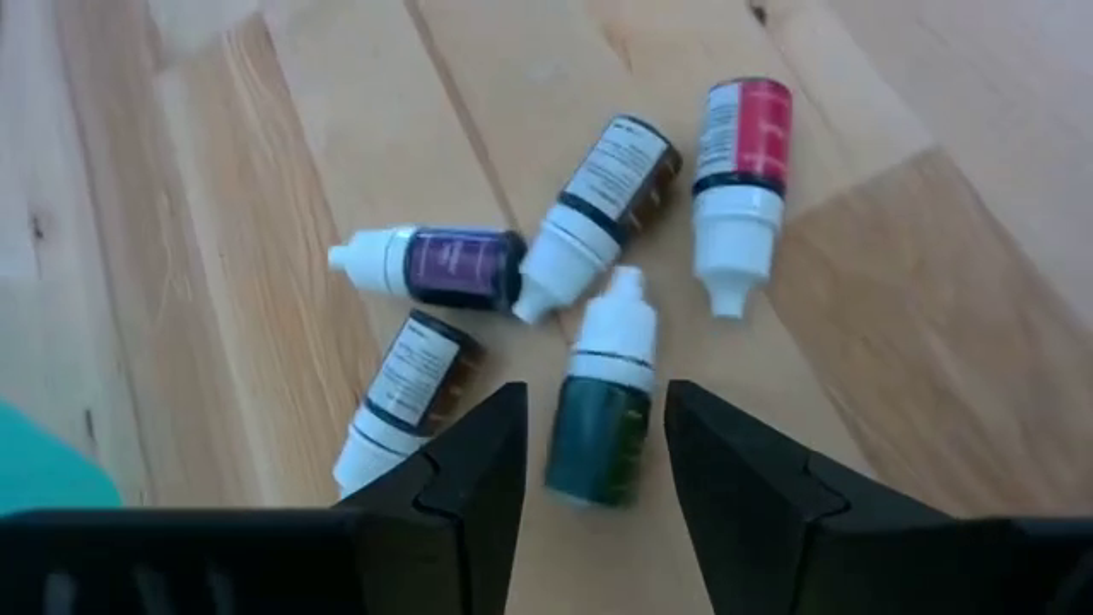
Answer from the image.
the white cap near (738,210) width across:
1.4 cm
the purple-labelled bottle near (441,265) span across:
1.7 cm
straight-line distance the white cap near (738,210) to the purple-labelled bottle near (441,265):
6.2 cm
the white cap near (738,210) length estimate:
2.6 cm
